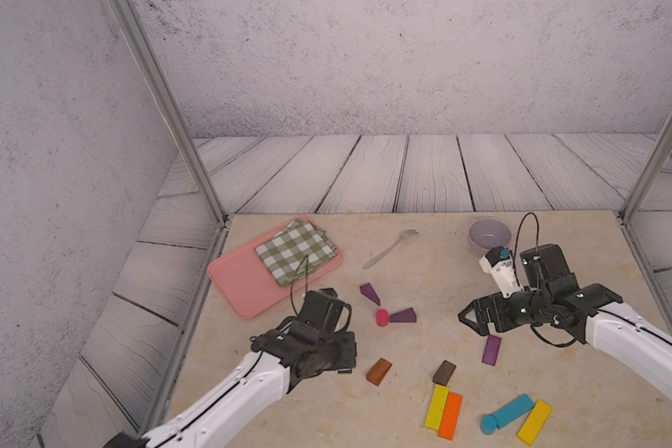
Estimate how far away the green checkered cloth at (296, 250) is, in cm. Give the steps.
Endpoints: (267, 268), (325, 232)
Actual size ≈ 17.8 cm
Size in the image = √((325 − 267)² + (268 − 232)²) = 68 px
Focal length ≈ 430 px
Distance from the camera = focal length × actual size ÷ size in the image = 430 × 17.8 ÷ 68 = 112.6 cm
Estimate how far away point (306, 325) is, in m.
0.662
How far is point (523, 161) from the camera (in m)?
1.148
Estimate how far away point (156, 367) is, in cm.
96.5
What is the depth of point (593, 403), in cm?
88.3
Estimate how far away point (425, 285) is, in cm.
107.7
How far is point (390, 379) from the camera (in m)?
0.924
